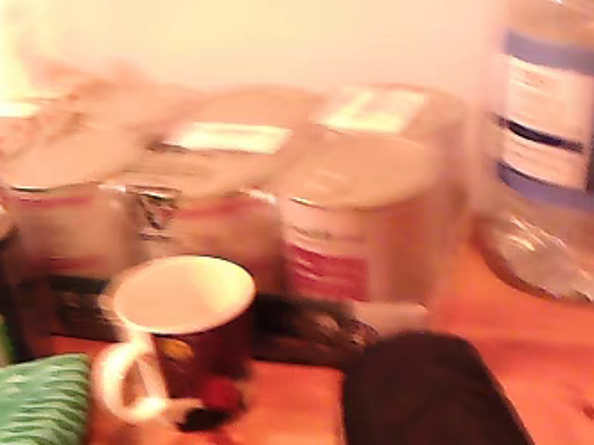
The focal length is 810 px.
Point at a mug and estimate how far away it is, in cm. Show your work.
Pixel: (182, 309)
Endpoints: (168, 421), (181, 258)
Span in the image = √((181 - 168)² + (421 - 258)²) = 164 px
Physical span ≈ 10.1 cm
Depth = focal length · physical span / span in the image = 810 · 10.1 / 164 = 49.9 cm
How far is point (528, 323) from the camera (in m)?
0.548
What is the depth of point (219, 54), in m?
0.654
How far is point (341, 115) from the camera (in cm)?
57.1
